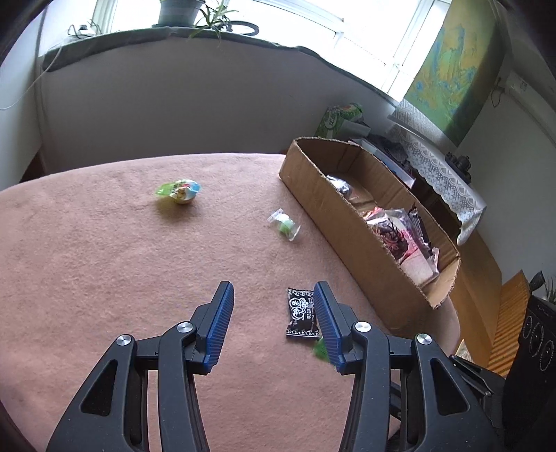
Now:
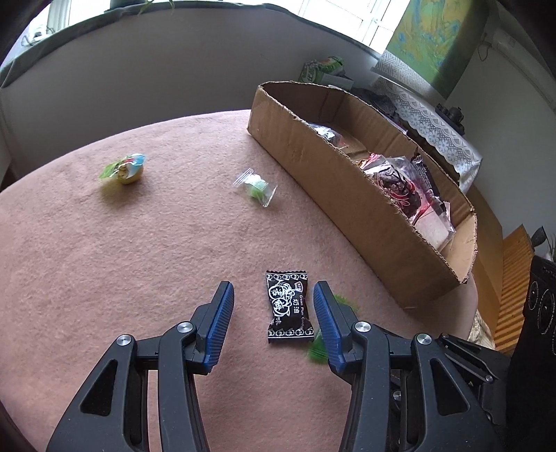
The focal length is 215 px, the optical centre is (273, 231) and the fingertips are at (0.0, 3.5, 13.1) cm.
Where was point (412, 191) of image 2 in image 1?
[401, 239]
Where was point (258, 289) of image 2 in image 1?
[281, 300]
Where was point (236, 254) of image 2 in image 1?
[267, 273]
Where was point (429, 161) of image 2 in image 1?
[424, 213]
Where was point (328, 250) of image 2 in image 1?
[334, 278]
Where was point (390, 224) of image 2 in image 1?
[381, 262]
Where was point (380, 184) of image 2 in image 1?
[377, 232]
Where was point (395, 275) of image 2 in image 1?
[383, 301]
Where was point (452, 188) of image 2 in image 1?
[443, 237]
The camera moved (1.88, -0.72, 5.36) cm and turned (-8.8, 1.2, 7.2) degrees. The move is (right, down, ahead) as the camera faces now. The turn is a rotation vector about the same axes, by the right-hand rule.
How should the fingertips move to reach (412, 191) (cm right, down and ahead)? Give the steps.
Match in image 1: (401, 239)
Lens distortion: significant, but it mostly cancels in the depth
Without the rotation = (401, 239) rotated by (8.8, -1.2, -7.2) degrees = (394, 190)
Disparity in x = 394 - 412 = -18 px
Pixels from centre = 394 - 273 = 121 px
Depth = (focal length * move right - pixels from centre * move ahead) / disparity = (215 * 1.88 - 121 * 5.36) / (-18) = (404.2 - 648.56) / (-18) = -244.36 / (-18) = 13.6 cm
Right of the camera ~ 10.5 cm
Down from the camera ~ -3.1 cm
Offset = (right, down, depth) - fingertips = (10.5, -3.1, 13.6) - (0.0, 3.5, 13.1) = (10.5, -6.6, 0.5) cm
Is that point where the fingertips would close? no
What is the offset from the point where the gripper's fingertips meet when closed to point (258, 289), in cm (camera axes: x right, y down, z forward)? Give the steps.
Match in image 1: (281, 300)
Lens distortion: small
Without the rotation = (281, 300) rotated by (8.8, -1.2, -7.2) degrees = (283, 264)
Disparity in x = 283 - 258 = 25 px
Pixels from centre = 283 - 273 = 10 px
Depth = (focal length * move right - pixels from centre * move ahead) / disparity = (215 * 1.88 - 10 * 5.36) / 25 = (404.2 - 53.6) / 25 = 350.6 / 25 = 14.0 cm
Right of the camera = (x - centre x) * depth / focal length = (258 - 273) * 14.0 / 215 = -1.0 cm
Down from the camera = (y - centre y) * depth / focal length = (289 - 231) * 14.0 / 215 = 3.8 cm
Offset = (right, down, depth) - fingertips = (-1.0, 3.8, 14.0) - (0.0, 3.5, 13.1) = (-1.0, 0.3, 0.9) cm
Is that point where the fingertips would close? maybe
